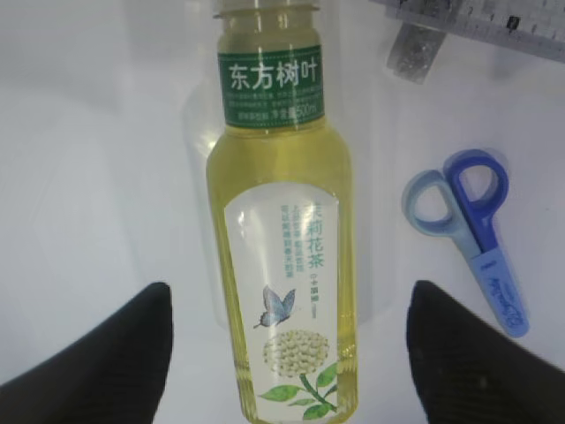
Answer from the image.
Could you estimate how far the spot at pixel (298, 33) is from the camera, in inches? About 5.9 inches
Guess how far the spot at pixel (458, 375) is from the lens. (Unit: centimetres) About 9.0 centimetres
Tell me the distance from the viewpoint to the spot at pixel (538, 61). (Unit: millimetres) About 206 millimetres
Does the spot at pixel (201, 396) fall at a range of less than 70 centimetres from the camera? Yep
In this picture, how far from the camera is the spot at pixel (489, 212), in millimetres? About 229 millimetres
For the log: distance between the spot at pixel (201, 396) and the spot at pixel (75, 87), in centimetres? About 19.6 centimetres
